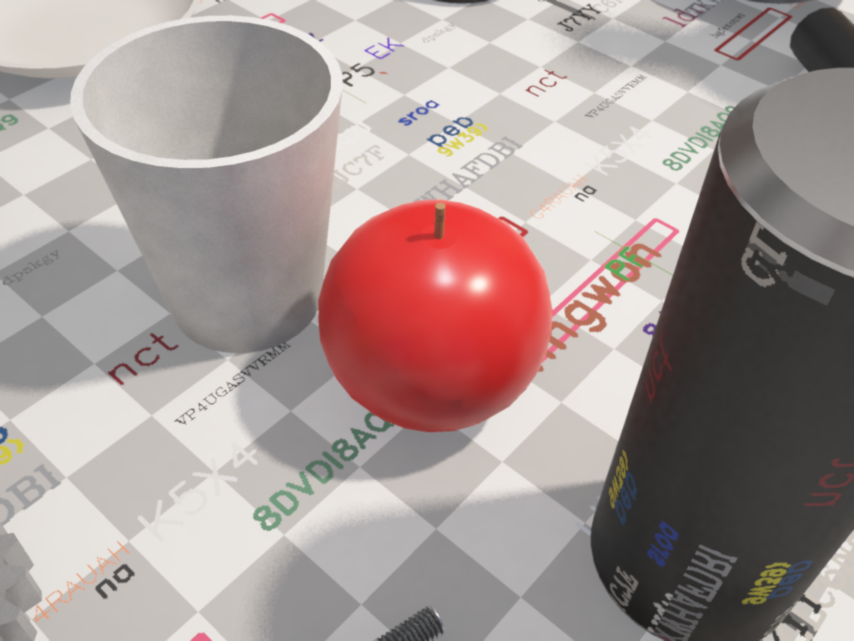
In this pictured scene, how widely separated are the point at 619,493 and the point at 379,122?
0.209 m

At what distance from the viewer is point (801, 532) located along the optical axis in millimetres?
171

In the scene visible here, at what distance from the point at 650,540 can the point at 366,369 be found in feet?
0.264

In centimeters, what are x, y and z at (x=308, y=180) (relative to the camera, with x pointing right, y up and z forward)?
(-3.1, 3.7, 23.4)

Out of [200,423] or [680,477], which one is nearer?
[680,477]

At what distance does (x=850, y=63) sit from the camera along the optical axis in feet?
1.180

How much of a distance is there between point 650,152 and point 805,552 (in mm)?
209

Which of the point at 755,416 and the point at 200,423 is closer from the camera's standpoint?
the point at 755,416

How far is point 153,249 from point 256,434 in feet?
0.197

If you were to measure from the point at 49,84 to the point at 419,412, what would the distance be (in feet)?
0.805

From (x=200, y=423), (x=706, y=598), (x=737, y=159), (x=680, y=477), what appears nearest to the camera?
(x=737, y=159)

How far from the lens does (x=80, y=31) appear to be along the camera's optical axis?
1.294ft

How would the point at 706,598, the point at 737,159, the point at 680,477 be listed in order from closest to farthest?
the point at 737,159
the point at 680,477
the point at 706,598

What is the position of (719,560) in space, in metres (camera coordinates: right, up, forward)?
(0.060, -0.050, 0.183)

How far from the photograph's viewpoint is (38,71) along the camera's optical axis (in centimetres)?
34.8

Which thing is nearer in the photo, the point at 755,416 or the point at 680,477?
the point at 755,416

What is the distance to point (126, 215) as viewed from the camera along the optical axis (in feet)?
0.788

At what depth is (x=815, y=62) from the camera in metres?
0.376

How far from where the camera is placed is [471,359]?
8.71 inches

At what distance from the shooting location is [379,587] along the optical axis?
0.748 feet

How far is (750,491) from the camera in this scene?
16.4 centimetres

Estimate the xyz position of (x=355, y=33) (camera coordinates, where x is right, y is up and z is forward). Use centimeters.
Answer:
(-3.3, 13.2, 40.7)

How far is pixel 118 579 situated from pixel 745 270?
0.570 ft
